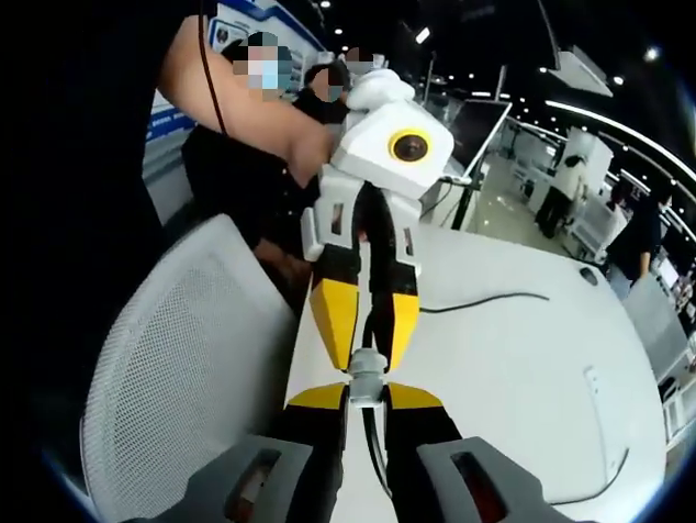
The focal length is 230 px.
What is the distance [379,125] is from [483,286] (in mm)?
429

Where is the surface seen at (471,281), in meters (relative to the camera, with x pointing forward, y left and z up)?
(0.437, -0.258, -0.040)

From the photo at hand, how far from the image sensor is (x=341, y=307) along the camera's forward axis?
126mm

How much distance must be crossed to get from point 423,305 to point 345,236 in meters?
0.284

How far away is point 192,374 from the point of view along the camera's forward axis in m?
0.199

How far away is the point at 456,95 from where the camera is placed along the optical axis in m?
3.582

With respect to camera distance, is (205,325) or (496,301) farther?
(496,301)

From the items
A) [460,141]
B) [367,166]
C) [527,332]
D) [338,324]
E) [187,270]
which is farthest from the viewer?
[460,141]

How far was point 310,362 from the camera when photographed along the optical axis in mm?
284

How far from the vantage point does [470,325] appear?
1.146 feet

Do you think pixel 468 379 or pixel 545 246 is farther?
pixel 545 246

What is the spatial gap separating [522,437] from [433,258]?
397 millimetres

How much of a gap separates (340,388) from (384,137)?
0.462 ft

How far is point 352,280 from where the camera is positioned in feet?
0.438

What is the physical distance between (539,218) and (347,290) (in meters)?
3.899

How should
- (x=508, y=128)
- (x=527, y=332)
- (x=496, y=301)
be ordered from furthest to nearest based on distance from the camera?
(x=508, y=128), (x=496, y=301), (x=527, y=332)

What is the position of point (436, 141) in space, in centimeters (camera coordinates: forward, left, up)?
(12.9, -5.6, 7.9)

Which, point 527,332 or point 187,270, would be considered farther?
point 527,332

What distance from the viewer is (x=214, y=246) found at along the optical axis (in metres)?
0.260

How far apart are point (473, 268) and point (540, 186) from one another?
13.340 ft

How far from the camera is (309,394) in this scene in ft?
0.282

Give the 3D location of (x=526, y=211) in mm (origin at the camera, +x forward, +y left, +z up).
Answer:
(3028, -2997, 893)

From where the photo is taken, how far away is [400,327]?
13.5cm
